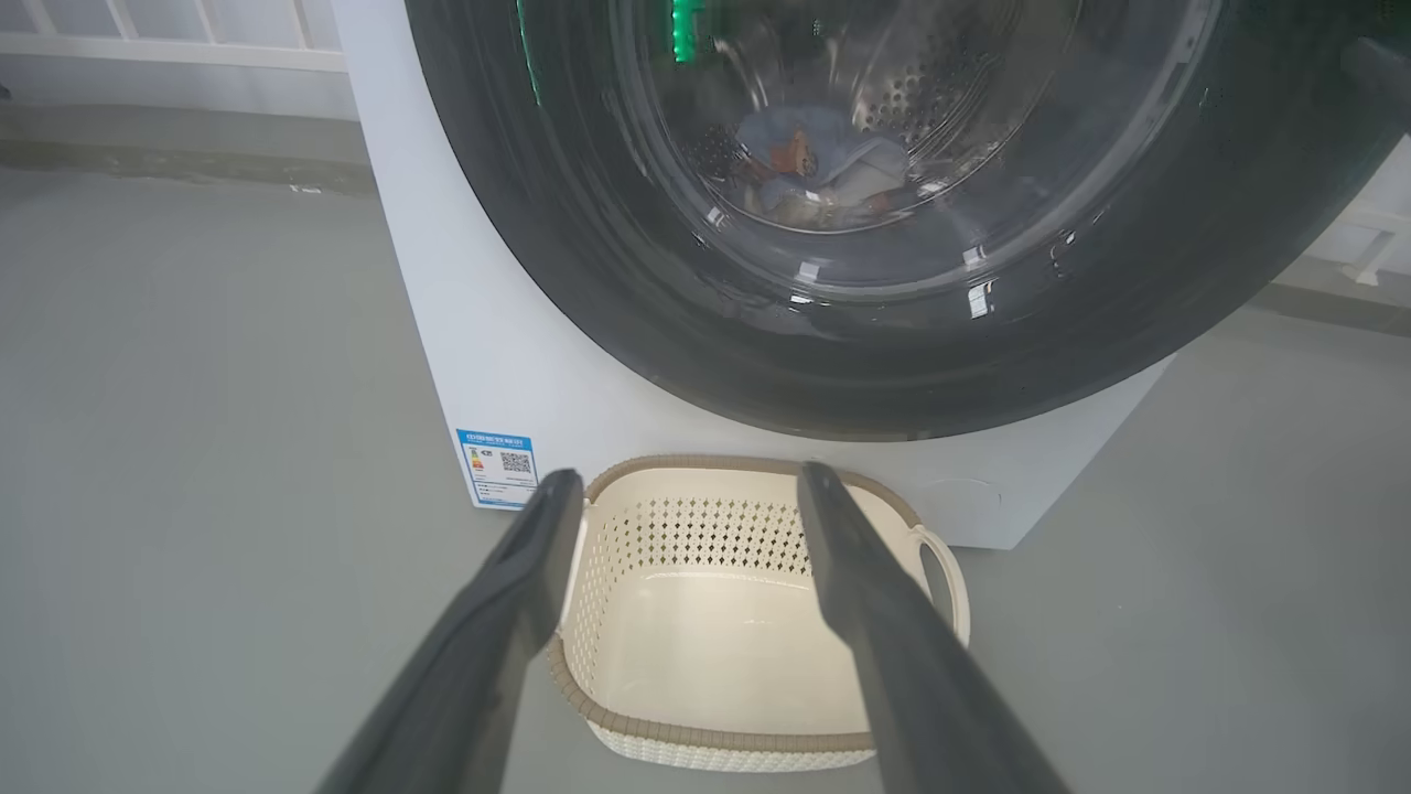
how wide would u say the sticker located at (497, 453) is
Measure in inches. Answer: 2.6in
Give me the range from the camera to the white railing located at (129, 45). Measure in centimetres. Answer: 87.9cm
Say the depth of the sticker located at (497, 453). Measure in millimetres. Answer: 483mm
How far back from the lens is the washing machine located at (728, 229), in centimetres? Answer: 35.6cm
